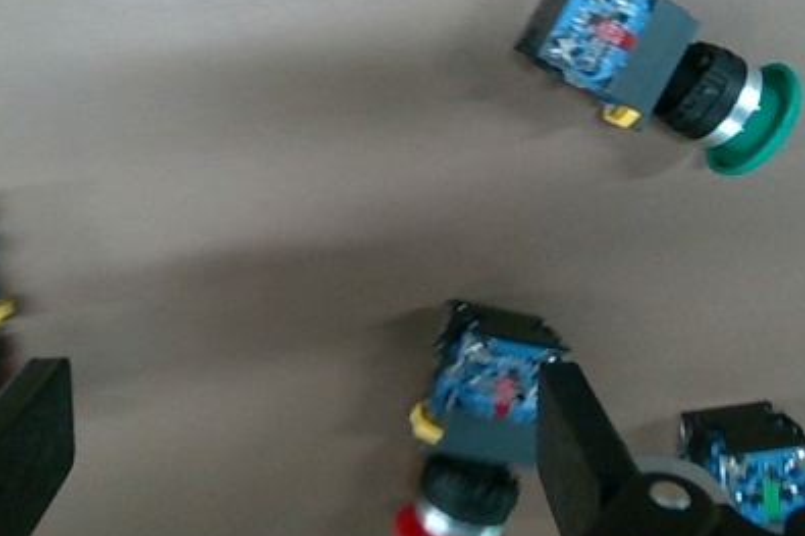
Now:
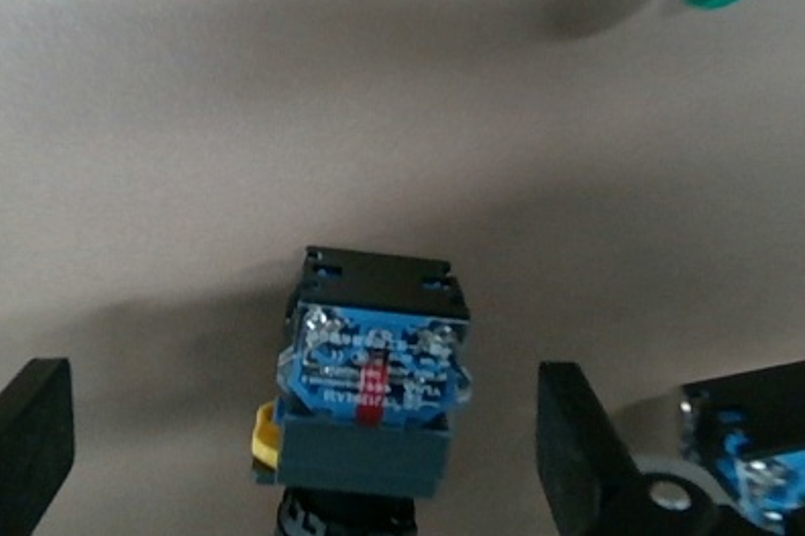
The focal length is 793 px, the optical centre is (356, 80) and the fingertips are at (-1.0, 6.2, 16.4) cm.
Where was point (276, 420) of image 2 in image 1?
[437, 411]
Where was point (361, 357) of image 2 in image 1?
[500, 373]
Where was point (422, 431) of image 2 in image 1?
[532, 424]
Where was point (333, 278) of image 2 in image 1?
[478, 320]
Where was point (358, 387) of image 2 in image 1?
[496, 393]
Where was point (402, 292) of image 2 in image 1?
[524, 332]
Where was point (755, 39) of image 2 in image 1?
[746, 191]
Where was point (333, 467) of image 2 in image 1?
[474, 444]
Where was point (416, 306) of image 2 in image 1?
[539, 342]
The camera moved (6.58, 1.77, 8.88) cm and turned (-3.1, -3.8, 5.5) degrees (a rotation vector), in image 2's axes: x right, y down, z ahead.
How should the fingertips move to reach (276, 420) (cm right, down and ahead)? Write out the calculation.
Match in image 1: (437, 411)
Lens distortion: small
Without the rotation = (437, 411) rotated by (3.1, 3.8, -5.5) degrees = (517, 353)
Shift in x = 517 - 276 = 241 px
Pixels from centre = 517 - 356 = 161 px
Depth = (focal length * move right - pixels from centre * move ahead) / shift = (793 * 6.58 - 161 * 8.88) / 241 = (5217.94 - 1429.68) / 241 = 3788.26 / 241 = 15.7 cm
Right of the camera = (x - centre x) * depth / focal length = (276 - 356) * 15.7 / 793 = -1.6 cm
Down from the camera = (y - centre y) * depth / focal length = (420 - 80) * 15.7 / 793 = 6.7 cm
From the fingertips = (right, down, depth) - fingertips = (-1.6, 6.7, 15.7) - (-1.0, 6.2, 16.4) = (-0.6, 0.5, -0.7) cm
Between the fingers? yes
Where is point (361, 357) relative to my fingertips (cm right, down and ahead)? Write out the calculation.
Match in image 1: (500, 373)
Lens distortion: small
Without the rotation = (500, 373) rotated by (3.1, 3.8, -5.5) degrees = (577, 312)
Shift in x = 577 - 361 = 216 px
Pixels from centre = 577 - 356 = 221 px
Depth = (focal length * move right - pixels from centre * move ahead) / shift = (793 * 6.58 - 221 * 8.88) / 216 = (5217.94 - 1962.48) / 216 = 3255.46 / 216 = 15.1 cm
Right of the camera = (x - centre x) * depth / focal length = (361 - 356) * 15.1 / 793 = 0.1 cm
Down from the camera = (y - centre y) * depth / focal length = (357 - 80) * 15.1 / 793 = 5.3 cm
From the fingertips = (right, down, depth) - fingertips = (0.1, 5.3, 15.1) - (-1.0, 6.2, 16.4) = (1.1, -0.9, -1.3) cm
Between the fingers? maybe
